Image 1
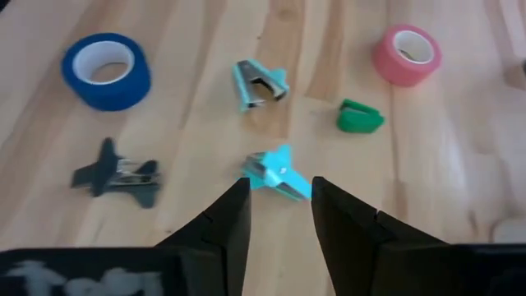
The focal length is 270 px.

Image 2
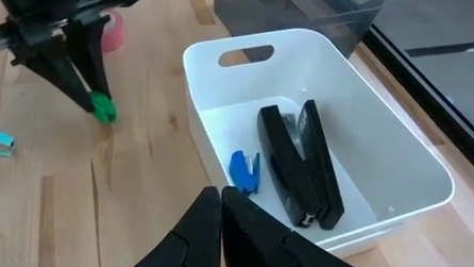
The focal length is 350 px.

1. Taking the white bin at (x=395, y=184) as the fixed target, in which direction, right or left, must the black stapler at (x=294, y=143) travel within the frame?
right
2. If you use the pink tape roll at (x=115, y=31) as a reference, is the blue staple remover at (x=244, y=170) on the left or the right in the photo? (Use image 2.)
right
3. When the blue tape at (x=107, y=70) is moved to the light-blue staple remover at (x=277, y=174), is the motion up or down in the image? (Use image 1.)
down
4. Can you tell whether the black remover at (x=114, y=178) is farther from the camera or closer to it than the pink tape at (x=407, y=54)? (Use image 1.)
closer
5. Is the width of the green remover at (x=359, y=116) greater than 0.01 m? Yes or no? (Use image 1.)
yes
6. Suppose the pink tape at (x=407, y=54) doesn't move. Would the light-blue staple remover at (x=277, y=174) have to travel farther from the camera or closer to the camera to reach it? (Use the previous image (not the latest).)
farther
